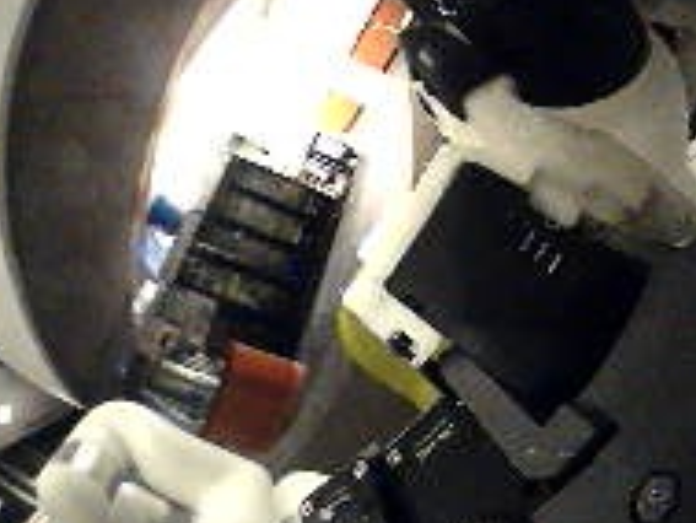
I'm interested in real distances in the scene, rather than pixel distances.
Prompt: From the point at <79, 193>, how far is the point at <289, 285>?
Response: 279 centimetres.

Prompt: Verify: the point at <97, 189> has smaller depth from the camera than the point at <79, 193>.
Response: No.

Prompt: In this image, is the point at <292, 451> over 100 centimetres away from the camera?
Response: Yes.

